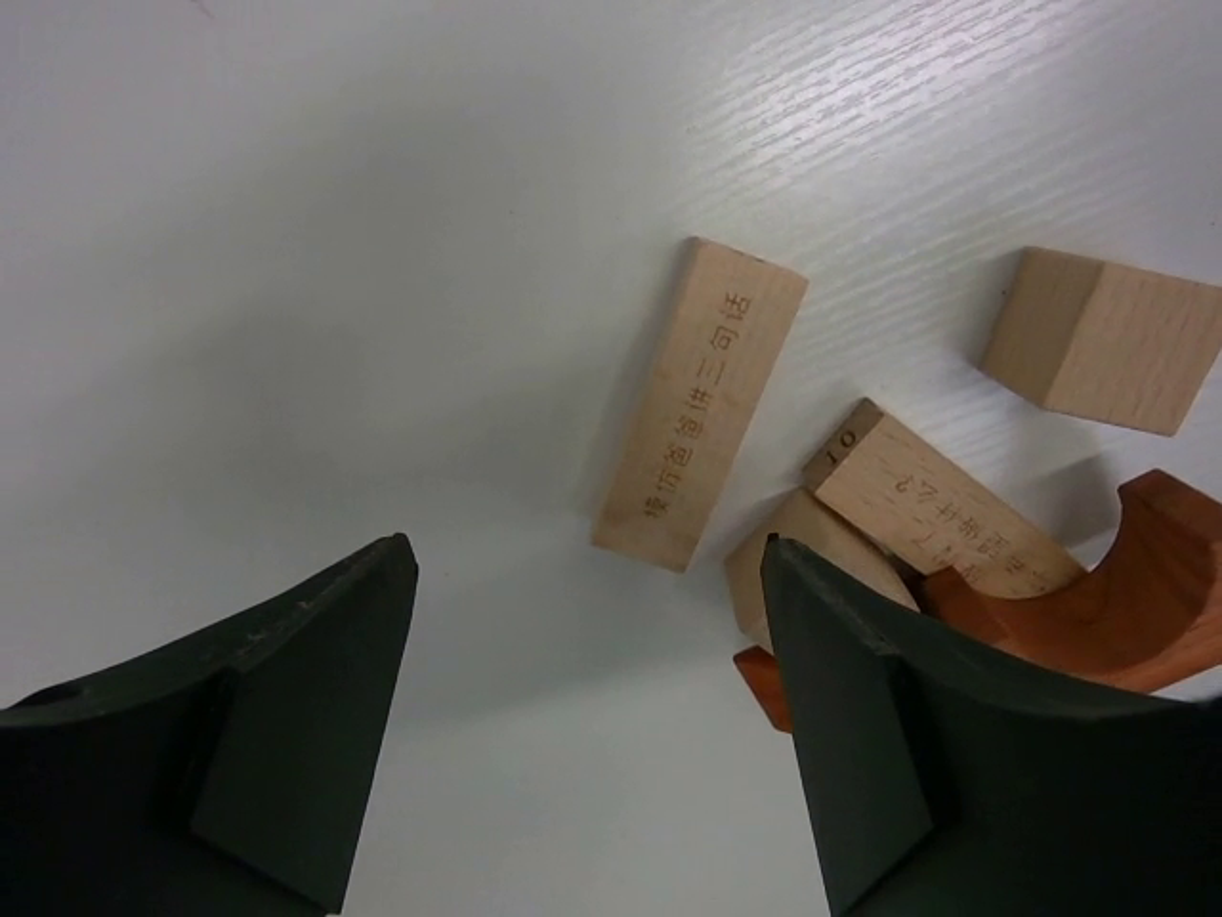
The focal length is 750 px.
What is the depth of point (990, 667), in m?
0.08
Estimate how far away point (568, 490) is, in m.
0.19
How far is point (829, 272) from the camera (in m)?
0.17
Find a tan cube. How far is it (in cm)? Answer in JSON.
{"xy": [1104, 342], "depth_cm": 14.3}
